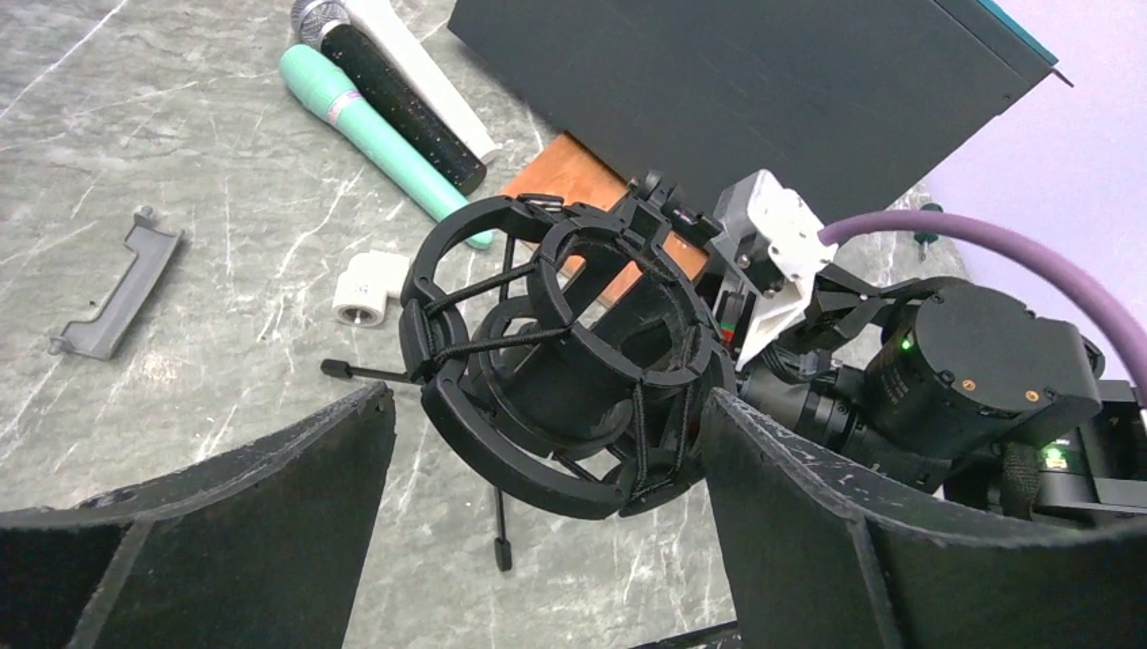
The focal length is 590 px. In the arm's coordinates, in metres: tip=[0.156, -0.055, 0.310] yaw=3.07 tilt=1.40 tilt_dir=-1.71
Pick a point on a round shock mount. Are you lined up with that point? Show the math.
Round shock mount: at (599, 364)
Going straight down, the gripper lands at: (387, 550)
Gap right in the image ≈ 0.008 m
Gap up in the image ≈ 0.005 m
Image right, in the arm's axes = (cos(yaw), sin(yaw)) = (cos(3.07), sin(3.07)) = (-0.997, 0.072)
Image up, in the arm's axes = (-sin(yaw), cos(yaw)) = (-0.072, -0.997)
Move = gap right × image right + gap up × image up = 0.008 × (-0.997, 0.072) + 0.005 × (-0.072, -0.997) = (-0.008, -0.004) m
New position = tip + move = (0.156, -0.055) + (-0.008, -0.004) = (0.148, -0.059) m
Length of the move = √((-0.008)² + (-0.004)²) = 0.009 m
Lined up (within 0.02 m)? 0.009 < 0.02, so yes
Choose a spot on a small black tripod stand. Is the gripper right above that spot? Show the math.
Small black tripod stand: at (336, 368)
Going straight down, the gripper lands at: (387, 550)
Gap right in the image ≈ -0.057 m
Gap up in the image ≈ 0.121 m
Image right, in the arm's axes = (cos(yaw), sin(yaw)) = (cos(3.07), sin(3.07)) = (-0.997, 0.072)
Image up, in the arm's axes = (-sin(yaw), cos(yaw)) = (-0.072, -0.997)
Move = gap right × image right + gap up × image up = -0.057 × (-0.997, 0.072) + 0.121 × (-0.072, -0.997) = (0.048, -0.125) m
New position = tip + move = (0.156, -0.055) + (0.048, -0.125) = (0.204, -0.180) m
Length of the move = √(0.048² + (-0.125)²) = 0.134 m
Lined up (within 0.02 m)? 0.134 ≥ 0.02, so no
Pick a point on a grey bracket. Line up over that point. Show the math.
Grey bracket: at (89, 338)
Going straight down, the gripper lands at: (387, 550)
Gap right in the image ≈ -0.208 m
Gap up in the image ≈ 0.113 m
Image right, in the arm's axes = (cos(yaw), sin(yaw)) = (cos(3.07), sin(3.07)) = (-0.997, 0.072)
Image up, in the arm's axes = (-sin(yaw), cos(yaw)) = (-0.072, -0.997)
Move = gap right × image right + gap up × image up = -0.208 × (-0.997, 0.072) + 0.113 × (-0.072, -0.997) = (0.199, -0.128) m
New position = tip + move = (0.156, -0.055) + (0.199, -0.128) = (0.355, -0.183) m
Length of the move = √(0.199² + (-0.128)²) = 0.237 m
Lined up before moving (within 0.02 m)? 0.237 ≥ 0.02, so no
